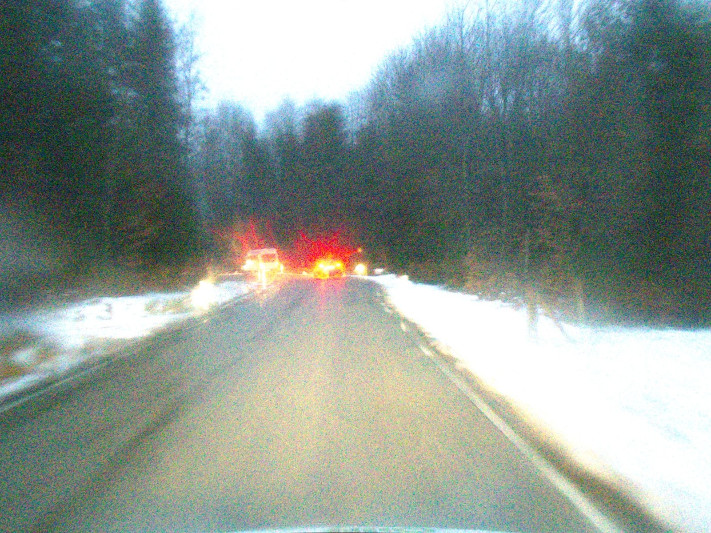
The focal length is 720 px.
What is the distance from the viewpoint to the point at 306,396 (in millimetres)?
8017

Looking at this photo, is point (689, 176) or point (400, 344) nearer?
point (400, 344)

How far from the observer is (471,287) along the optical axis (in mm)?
33429

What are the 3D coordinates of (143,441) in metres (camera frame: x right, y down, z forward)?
(-1.81, 1.43, 6.11)

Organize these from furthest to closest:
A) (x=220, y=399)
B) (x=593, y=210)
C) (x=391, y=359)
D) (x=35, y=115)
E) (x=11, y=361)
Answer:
(x=35, y=115)
(x=593, y=210)
(x=11, y=361)
(x=391, y=359)
(x=220, y=399)

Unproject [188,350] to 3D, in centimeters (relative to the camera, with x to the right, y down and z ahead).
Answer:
(-304, 146, 1302)

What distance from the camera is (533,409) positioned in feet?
25.1

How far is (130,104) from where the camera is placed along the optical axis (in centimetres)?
2634

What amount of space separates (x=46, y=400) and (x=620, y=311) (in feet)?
62.2

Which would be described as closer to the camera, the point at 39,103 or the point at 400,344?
the point at 400,344

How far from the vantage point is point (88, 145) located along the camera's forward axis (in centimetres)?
3037

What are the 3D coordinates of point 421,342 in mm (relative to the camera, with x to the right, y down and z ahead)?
(1280, 1393, 13880)

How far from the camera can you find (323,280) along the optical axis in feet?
174

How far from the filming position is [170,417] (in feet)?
22.9

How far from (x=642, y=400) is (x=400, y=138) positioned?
179ft

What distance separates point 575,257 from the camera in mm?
21812

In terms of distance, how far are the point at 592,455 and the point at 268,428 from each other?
9.33 ft

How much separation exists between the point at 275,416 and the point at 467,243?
27.6 metres

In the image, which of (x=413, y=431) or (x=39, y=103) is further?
(x=39, y=103)

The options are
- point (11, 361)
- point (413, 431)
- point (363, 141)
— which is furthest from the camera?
point (363, 141)

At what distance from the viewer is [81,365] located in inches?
472

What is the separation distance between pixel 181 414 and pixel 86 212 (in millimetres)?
25134

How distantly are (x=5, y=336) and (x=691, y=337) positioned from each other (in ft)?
57.9
